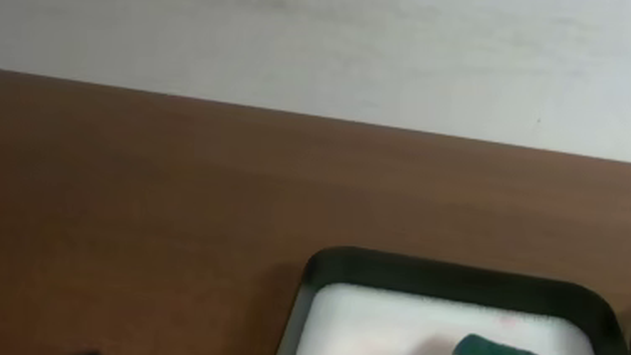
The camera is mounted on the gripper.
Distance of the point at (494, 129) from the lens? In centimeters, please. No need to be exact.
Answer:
About 57 cm.
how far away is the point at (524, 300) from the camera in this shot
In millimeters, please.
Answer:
The point at (524, 300) sits about 329 mm away.
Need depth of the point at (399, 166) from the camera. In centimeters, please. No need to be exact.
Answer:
Close to 51 cm.
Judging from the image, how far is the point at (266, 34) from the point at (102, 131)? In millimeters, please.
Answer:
Approximately 188 mm.
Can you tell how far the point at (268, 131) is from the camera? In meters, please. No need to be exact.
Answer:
I'd estimate 0.56 m.
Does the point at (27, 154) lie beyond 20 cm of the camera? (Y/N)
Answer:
Y
